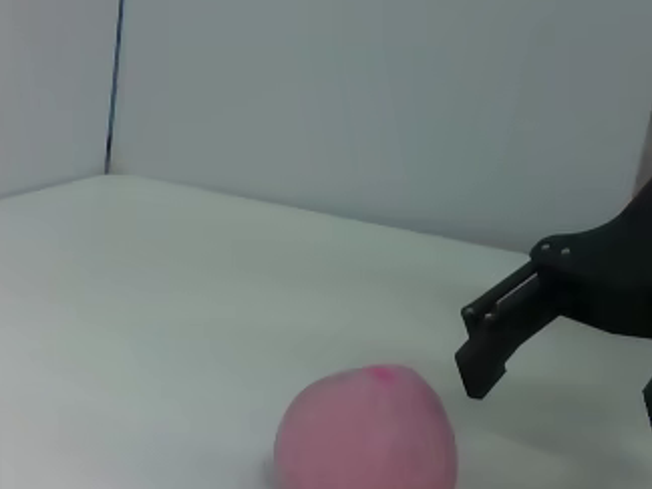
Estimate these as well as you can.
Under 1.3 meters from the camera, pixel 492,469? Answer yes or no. yes
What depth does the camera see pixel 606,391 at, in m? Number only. 0.638
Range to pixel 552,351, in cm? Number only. 69.4
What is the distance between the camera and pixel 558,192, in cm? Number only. 91.6
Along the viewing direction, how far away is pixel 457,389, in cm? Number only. 61.2
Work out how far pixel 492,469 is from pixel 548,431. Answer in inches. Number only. 2.4
